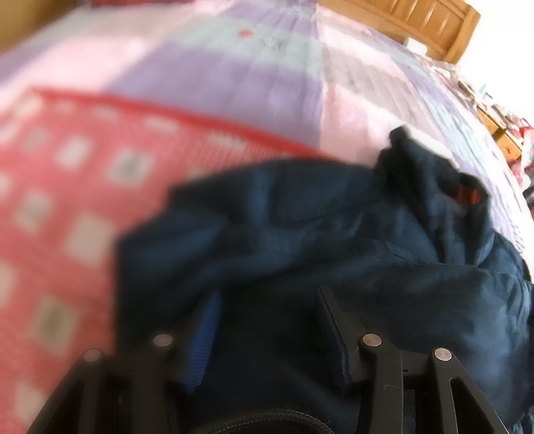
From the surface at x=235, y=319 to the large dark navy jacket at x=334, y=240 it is 8 cm.
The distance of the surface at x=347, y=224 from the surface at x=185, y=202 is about 11 cm.
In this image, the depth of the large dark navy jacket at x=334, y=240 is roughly 13 cm.
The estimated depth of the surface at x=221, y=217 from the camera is 13 cm.
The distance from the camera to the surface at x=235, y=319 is 11 cm.
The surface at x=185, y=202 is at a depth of 14 cm.
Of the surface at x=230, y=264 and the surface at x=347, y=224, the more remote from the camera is the surface at x=347, y=224.
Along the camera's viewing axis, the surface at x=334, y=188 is 16 cm out.
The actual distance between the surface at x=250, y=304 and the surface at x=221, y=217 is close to 6 cm.
